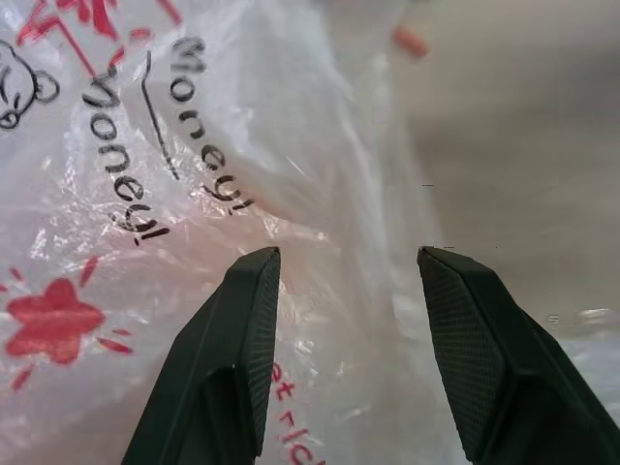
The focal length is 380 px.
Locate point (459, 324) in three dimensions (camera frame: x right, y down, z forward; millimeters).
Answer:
(30, 18, 76)

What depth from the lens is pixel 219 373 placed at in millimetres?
61

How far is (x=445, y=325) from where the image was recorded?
82 millimetres

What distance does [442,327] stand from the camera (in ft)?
0.28

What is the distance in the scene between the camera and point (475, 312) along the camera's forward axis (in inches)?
2.76

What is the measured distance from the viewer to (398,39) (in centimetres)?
22.2

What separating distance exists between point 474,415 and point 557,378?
0.66 inches

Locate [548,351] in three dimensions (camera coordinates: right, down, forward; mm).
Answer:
(39, 19, 62)

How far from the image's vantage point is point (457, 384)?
7.5cm

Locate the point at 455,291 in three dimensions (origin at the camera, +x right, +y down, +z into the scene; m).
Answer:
(0.030, 0.011, 0.078)

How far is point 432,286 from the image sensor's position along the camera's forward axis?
3.56 inches

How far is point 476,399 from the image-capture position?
0.07 m

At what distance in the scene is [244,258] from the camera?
0.09 meters
